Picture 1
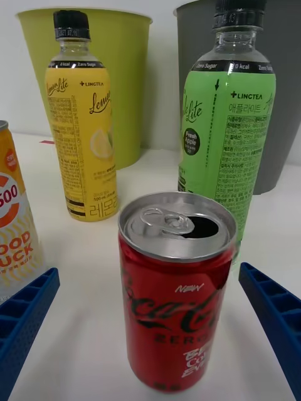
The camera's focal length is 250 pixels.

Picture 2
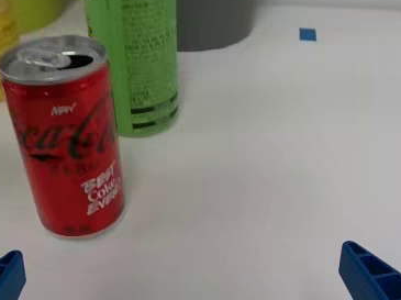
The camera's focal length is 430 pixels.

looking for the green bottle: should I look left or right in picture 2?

left

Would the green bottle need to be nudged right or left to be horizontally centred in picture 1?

left

